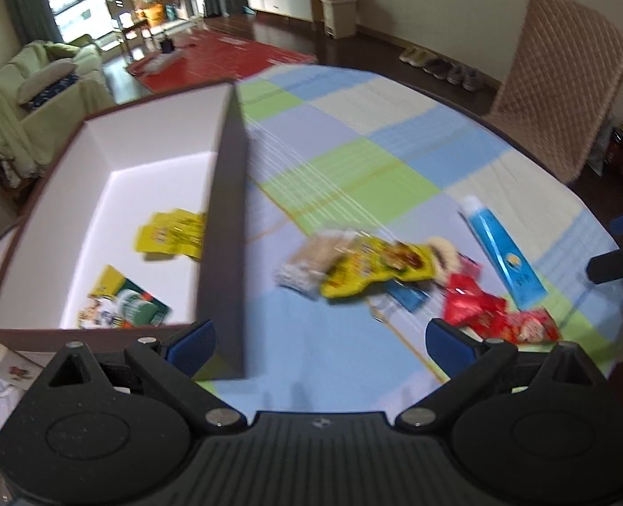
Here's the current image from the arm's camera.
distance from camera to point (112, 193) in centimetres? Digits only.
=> 44.3
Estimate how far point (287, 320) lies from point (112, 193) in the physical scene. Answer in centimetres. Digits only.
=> 35.0
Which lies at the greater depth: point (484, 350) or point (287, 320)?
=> point (287, 320)
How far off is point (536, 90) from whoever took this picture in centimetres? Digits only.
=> 87.6
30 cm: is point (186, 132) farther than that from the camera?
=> yes
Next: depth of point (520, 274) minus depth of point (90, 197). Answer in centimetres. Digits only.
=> -10.8
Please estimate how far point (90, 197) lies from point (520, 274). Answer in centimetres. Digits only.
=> 56.2
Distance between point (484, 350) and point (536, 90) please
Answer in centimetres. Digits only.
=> 123.3
